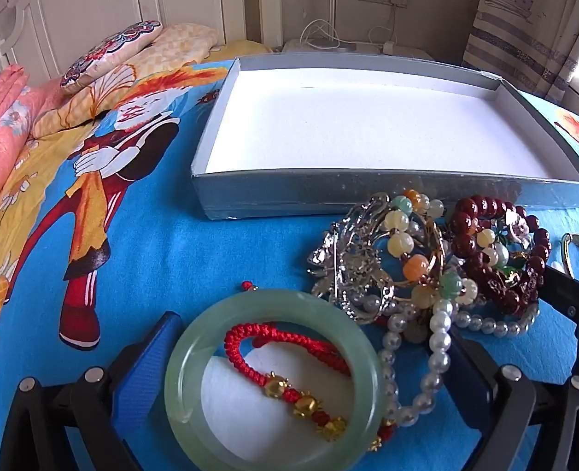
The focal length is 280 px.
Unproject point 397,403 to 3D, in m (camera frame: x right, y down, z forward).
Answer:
(0.040, 0.063, 0.088)

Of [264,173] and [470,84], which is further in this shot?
[470,84]

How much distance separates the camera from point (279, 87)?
0.24 m

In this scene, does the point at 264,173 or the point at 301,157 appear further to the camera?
the point at 301,157

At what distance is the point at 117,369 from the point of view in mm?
70

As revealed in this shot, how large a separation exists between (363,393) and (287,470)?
0.121 feet

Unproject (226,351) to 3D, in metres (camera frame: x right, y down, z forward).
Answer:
(-0.024, 0.044, 0.100)

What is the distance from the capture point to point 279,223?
14.6cm

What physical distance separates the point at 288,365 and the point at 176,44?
0.88m

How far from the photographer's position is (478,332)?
10.4 centimetres

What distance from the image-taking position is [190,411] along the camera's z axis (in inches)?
3.33

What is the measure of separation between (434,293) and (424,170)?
0.209 ft

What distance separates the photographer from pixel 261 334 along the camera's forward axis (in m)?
0.10

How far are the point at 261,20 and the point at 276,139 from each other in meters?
0.86

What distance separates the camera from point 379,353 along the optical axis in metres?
0.10

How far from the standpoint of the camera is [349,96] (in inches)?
8.81
